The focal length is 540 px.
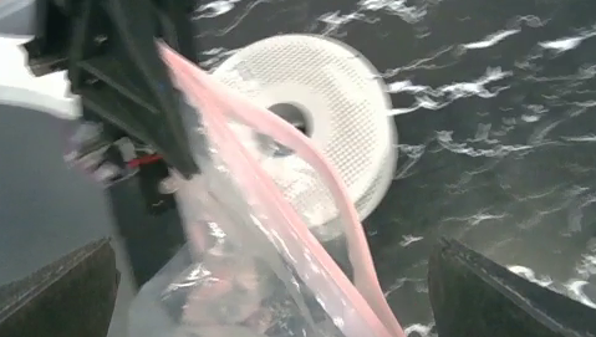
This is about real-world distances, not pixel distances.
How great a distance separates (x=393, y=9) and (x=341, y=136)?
18.8 centimetres

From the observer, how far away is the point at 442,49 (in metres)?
0.566

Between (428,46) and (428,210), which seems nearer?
(428,210)

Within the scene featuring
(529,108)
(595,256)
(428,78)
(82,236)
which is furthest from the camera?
(82,236)

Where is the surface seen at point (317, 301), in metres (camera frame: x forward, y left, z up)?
(0.250, -0.009, -0.062)

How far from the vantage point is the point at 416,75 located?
1.853ft

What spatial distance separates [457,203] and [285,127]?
0.300 meters

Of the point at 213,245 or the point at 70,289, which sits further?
the point at 213,245

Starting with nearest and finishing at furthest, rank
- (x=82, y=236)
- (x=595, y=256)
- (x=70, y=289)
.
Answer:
(x=70, y=289), (x=595, y=256), (x=82, y=236)

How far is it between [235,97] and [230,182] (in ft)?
0.138

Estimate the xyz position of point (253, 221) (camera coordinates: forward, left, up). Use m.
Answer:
(0.256, 0.022, -0.026)

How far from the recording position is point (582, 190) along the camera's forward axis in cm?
49.0

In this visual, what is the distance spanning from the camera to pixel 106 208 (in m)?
0.613

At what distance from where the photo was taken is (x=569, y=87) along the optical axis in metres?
0.520

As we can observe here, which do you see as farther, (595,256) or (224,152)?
(595,256)

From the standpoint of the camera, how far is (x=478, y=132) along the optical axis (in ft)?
1.738

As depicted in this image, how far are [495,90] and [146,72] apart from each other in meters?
0.391

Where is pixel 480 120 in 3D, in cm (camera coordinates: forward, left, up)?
(53.3, -17.8, 4.7)

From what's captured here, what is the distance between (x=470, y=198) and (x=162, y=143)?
1.099 ft

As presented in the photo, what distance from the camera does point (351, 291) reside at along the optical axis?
234 mm

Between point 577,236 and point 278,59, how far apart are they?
0.319 meters

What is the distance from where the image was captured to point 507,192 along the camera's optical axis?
19.91 inches

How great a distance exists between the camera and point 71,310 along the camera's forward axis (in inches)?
4.33
